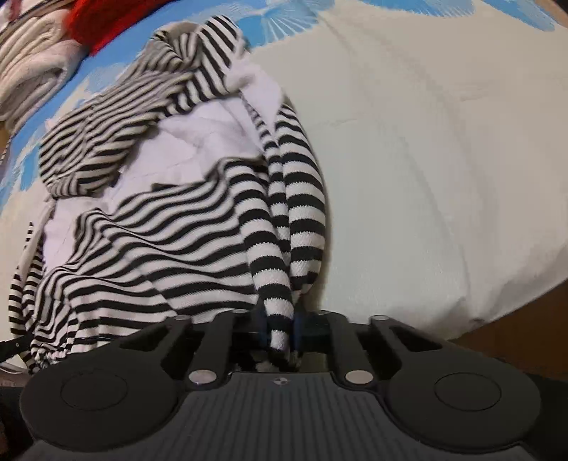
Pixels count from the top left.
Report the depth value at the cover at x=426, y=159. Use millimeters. Around 191 mm.
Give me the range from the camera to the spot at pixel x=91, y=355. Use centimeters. Around 5.4 cm.
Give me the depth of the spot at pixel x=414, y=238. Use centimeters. Around 17.2 cm.
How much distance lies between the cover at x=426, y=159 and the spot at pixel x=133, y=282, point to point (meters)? Around 0.271 m.
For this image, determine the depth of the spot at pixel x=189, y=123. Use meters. Around 0.255 m.
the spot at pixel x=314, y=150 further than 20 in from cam No.
